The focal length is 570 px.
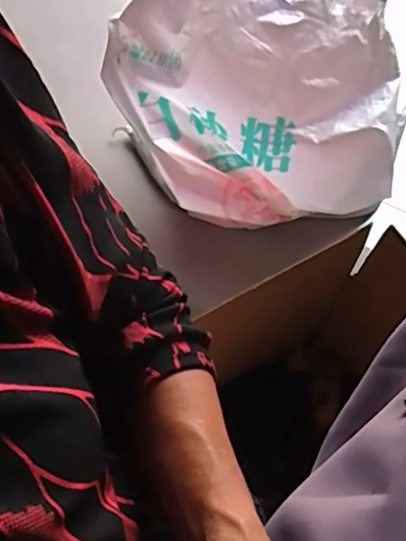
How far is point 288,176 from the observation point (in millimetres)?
898

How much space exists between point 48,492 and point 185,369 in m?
0.12

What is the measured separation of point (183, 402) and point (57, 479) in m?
0.10

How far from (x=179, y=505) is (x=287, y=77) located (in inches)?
27.33

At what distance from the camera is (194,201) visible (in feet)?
3.18

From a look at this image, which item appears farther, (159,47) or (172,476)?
(159,47)

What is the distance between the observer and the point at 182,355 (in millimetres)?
314

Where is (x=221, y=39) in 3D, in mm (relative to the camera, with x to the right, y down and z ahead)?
(21, -292, 820)

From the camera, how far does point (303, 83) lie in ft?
2.78

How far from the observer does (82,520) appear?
0.727 ft

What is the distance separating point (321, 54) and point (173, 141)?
23.5cm

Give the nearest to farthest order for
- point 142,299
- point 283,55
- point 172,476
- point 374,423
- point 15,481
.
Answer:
point 15,481 → point 172,476 → point 142,299 → point 374,423 → point 283,55

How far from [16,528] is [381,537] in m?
0.24

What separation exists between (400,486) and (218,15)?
656mm

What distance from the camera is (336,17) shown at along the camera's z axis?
2.775 ft

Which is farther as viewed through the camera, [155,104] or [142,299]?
[155,104]

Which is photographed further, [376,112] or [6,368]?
[376,112]

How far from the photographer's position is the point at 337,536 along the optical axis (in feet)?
1.13

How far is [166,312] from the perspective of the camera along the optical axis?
33.1cm

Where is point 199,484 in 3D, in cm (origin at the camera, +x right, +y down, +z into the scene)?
(-0.2, 10.3, 26.0)

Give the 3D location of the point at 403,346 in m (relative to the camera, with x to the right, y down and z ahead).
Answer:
(0.165, 0.066, 0.478)

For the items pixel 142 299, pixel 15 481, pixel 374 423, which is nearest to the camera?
pixel 15 481

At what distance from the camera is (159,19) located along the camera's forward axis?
867mm
